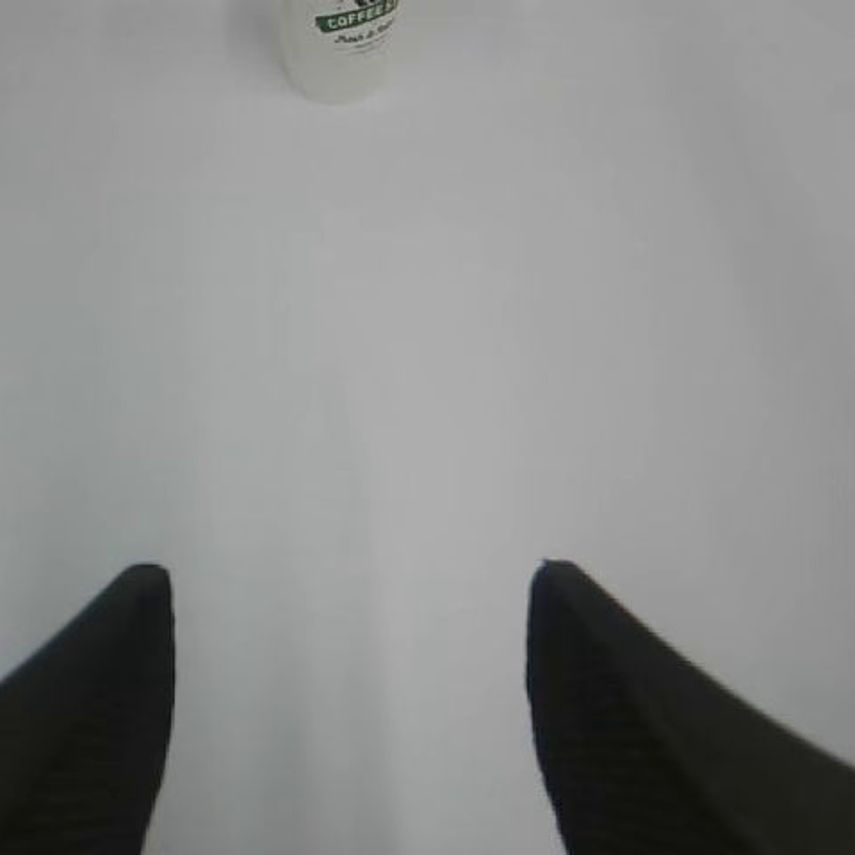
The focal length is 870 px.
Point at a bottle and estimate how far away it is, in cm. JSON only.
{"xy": [337, 40], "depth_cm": 45.9}
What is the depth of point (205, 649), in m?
0.33
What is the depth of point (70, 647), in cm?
9.4
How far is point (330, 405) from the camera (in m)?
0.39
